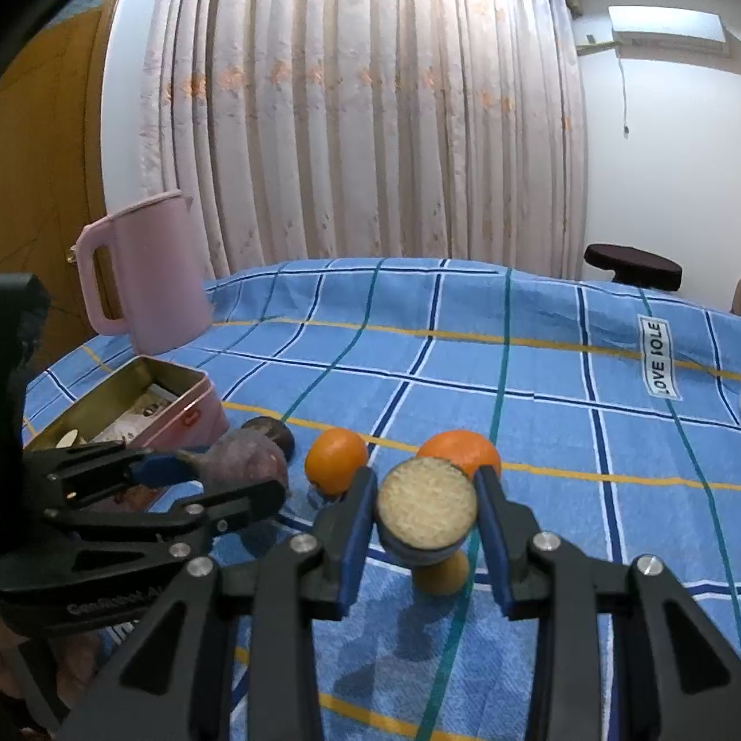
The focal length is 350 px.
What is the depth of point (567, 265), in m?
2.166
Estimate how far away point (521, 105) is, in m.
1.381
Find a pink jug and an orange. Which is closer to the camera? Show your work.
Pink jug: at (166, 310), depth ≈ 37.4 cm
Orange: at (338, 452), depth ≈ 18.7 cm
Depths: 18.7 < 37.4
Closer to the camera: orange
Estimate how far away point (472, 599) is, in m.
0.138
